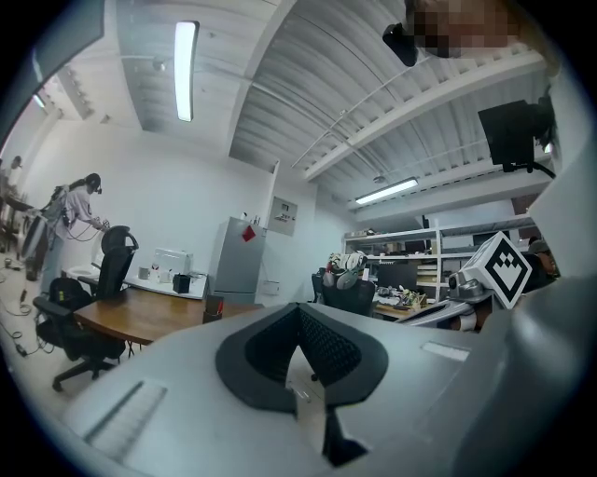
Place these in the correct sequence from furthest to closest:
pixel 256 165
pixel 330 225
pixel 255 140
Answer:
pixel 330 225 > pixel 256 165 > pixel 255 140

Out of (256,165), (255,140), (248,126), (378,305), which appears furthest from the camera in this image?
(256,165)

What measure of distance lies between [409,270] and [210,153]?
3.776 m

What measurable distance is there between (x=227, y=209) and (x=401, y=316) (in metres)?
2.692

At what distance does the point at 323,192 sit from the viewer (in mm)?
3313

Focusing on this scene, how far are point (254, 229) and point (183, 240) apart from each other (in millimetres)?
1099

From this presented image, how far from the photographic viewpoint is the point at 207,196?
6.336 ft

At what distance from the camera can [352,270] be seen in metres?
1.073

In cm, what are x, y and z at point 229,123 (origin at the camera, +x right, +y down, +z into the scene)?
(-103.6, -168.8, 162.5)

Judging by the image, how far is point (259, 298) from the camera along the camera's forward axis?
6.705 feet

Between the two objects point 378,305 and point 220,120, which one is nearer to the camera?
point 378,305

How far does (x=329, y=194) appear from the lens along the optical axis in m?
3.442

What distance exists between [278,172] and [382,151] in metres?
1.876

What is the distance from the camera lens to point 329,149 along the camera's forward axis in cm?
215.8

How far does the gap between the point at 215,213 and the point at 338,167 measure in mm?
2356

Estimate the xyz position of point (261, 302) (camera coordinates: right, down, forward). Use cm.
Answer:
(-58.3, 103.0, 205.1)

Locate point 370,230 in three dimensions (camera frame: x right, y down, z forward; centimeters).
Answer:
(167.4, -14.6, 306.8)

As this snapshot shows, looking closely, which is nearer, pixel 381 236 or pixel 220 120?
pixel 220 120

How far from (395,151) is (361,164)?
66.4cm

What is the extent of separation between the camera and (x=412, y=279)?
1.728m

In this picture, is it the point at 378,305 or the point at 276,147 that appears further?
the point at 276,147

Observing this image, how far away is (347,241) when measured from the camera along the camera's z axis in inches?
137.01

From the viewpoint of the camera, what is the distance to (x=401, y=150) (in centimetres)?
179.2
